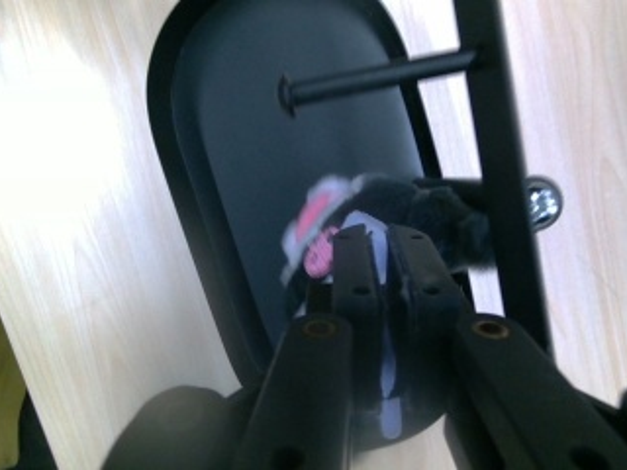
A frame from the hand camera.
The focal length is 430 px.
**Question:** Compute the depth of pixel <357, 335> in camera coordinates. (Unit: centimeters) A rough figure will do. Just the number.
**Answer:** 8

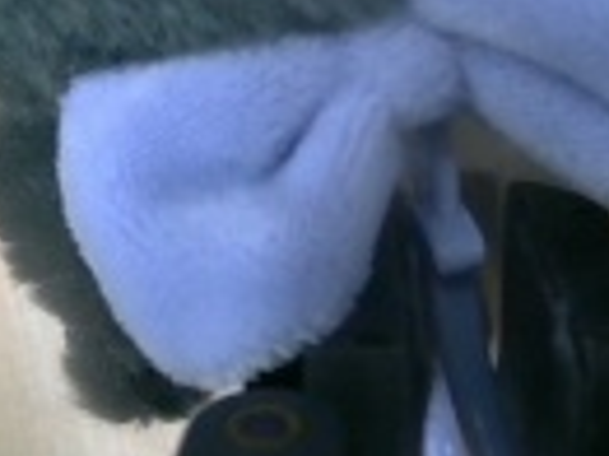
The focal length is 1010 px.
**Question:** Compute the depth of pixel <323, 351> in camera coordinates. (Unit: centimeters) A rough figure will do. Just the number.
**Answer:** 8

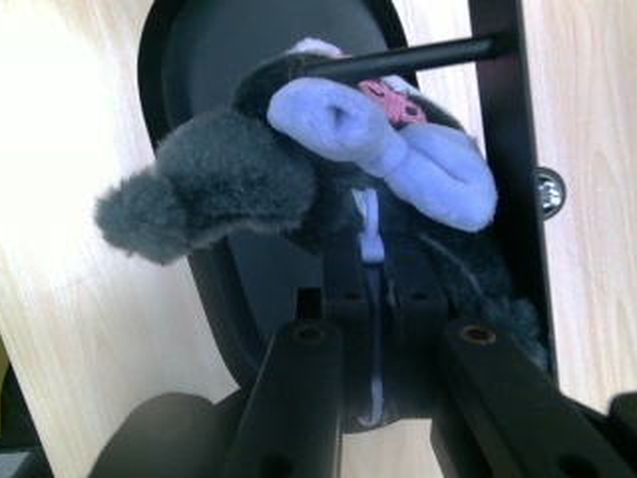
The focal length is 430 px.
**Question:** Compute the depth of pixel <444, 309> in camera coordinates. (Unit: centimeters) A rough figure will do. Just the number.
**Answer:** 8

